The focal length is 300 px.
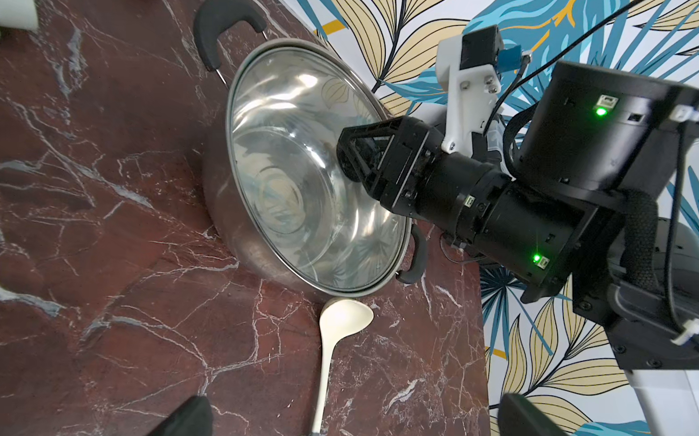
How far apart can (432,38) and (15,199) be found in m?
0.599

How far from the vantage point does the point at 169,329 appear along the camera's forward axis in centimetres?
27.9

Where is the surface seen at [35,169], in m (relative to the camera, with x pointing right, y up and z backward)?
(-0.246, 0.034, -0.242)

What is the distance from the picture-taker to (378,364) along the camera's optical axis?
0.469m

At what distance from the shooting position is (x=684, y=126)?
14.2cm

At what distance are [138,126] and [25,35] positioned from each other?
3.63 inches

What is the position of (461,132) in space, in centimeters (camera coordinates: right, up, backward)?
(9.1, 6.4, -24.6)

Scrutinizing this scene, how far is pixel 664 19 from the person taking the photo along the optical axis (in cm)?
51.1

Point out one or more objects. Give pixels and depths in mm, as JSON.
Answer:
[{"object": "pot", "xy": [217, 220], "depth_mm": 290}]

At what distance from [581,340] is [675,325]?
0.684 metres

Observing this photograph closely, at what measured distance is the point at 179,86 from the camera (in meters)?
0.343

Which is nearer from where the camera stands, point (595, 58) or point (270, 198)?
point (270, 198)

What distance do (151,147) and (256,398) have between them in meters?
0.268

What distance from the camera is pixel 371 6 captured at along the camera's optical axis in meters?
0.524

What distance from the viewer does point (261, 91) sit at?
12.91 inches

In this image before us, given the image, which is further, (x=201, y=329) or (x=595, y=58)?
(x=595, y=58)

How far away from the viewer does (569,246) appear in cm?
18.0

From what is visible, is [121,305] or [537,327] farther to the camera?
[537,327]
